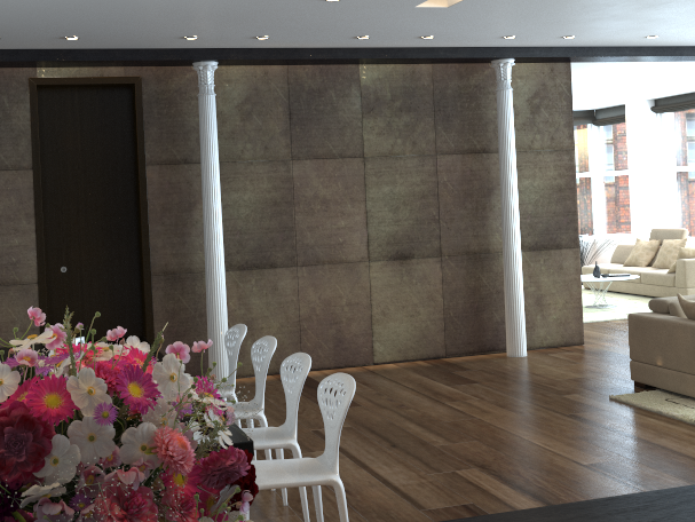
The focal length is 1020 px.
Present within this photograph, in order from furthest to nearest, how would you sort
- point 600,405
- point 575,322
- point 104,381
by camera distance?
point 575,322, point 600,405, point 104,381

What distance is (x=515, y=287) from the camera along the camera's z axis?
9966 millimetres

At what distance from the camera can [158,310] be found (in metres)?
9.19

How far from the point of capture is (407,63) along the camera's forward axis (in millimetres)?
9751

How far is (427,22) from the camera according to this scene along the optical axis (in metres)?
8.05

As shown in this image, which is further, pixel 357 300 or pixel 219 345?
pixel 357 300

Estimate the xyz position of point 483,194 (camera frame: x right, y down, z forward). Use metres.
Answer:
(1.35, -0.67, 10.15)

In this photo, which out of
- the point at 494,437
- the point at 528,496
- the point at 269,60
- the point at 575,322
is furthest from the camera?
the point at 575,322

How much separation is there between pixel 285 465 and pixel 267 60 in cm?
517

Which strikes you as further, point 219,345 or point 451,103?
point 451,103

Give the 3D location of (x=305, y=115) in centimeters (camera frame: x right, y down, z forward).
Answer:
(-40, -138, 953)

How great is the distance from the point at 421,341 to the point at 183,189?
2.76 metres

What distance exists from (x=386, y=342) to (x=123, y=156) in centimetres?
307

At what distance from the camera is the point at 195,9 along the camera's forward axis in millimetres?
6996

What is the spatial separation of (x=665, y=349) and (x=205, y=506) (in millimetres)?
6842

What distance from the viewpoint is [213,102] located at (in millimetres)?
8974

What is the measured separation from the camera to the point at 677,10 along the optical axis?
814 centimetres

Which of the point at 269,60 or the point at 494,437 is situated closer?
the point at 494,437

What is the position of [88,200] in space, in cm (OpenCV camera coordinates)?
(-236, -55, 917)

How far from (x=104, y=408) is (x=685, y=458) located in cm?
538

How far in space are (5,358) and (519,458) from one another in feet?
10.5

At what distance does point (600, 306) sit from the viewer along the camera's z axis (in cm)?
1370

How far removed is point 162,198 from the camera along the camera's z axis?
9.15 metres
